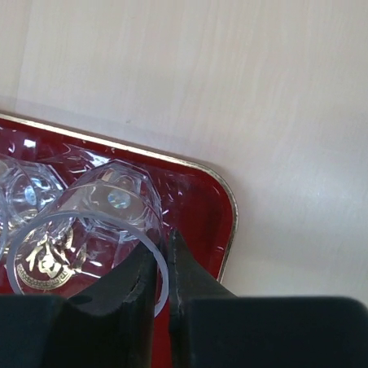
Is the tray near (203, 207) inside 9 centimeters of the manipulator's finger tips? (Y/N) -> Y
